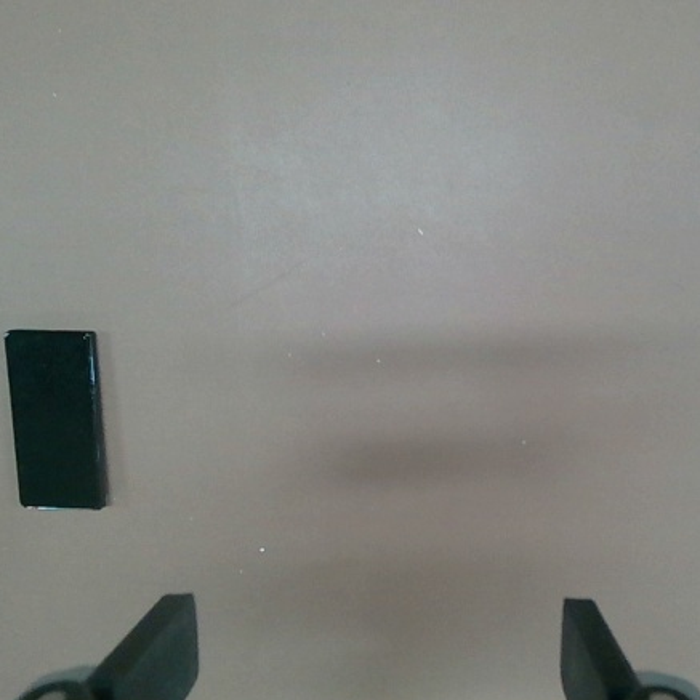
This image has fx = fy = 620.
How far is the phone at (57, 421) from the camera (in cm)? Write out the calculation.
True size ≈ 16.0 cm
Edges: (49, 330), (65, 509)
Size in pixels = √((65 - 49)² + (509 - 330)²) = 180 px
Depth = focal length · true size / size in pixels = 620 · 16.0 / 180 = 55.1 cm
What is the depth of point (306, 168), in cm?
50.1
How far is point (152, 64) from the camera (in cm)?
48.1
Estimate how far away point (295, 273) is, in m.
0.517
